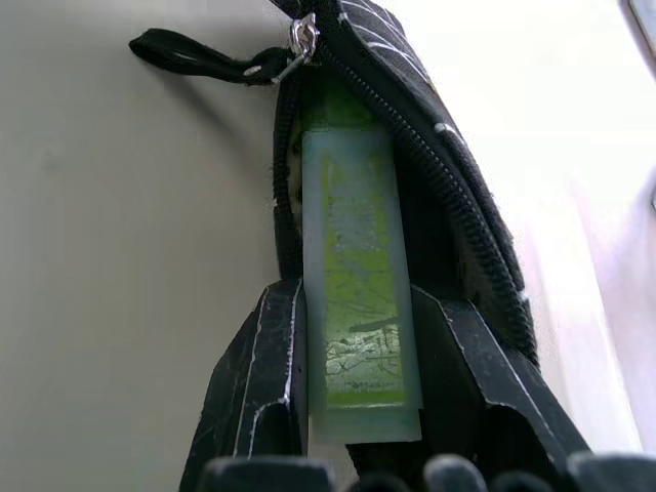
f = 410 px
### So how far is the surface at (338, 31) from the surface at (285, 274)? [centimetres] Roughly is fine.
6

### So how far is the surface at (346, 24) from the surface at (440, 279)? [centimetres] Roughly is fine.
6

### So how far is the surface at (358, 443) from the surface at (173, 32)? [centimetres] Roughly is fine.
14

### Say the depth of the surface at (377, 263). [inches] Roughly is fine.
3

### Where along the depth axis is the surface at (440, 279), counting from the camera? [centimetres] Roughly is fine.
9

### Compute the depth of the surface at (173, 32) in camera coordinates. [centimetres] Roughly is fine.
14

